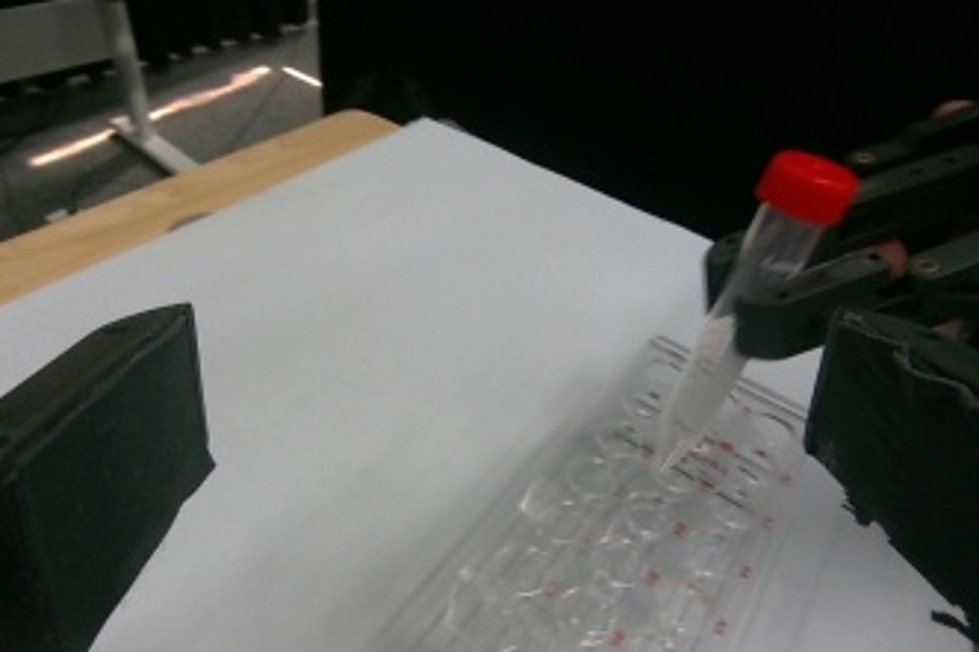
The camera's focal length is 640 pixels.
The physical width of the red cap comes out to 22 millimeters.
